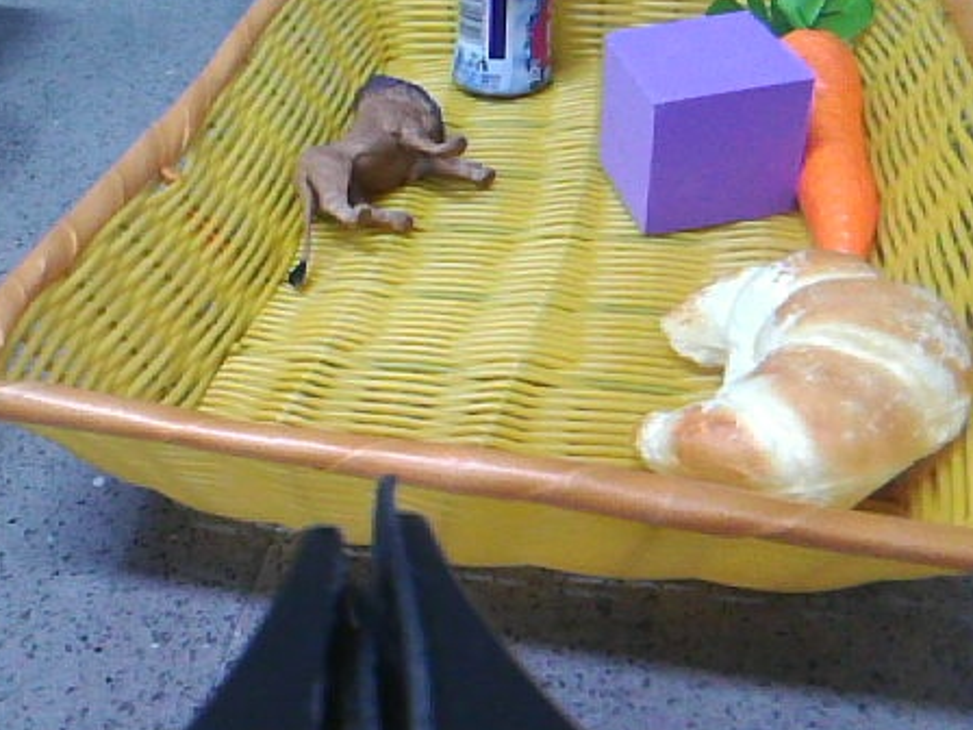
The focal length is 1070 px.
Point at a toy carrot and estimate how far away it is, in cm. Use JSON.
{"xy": [819, 9], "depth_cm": 47.6}
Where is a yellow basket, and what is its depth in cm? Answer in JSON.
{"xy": [476, 357], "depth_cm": 36.2}
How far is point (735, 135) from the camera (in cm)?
39.2
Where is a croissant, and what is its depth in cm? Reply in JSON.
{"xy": [848, 363], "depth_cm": 27.5}
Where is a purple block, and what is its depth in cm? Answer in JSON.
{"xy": [709, 96], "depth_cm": 38.2}
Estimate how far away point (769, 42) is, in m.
0.405
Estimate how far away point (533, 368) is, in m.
0.355
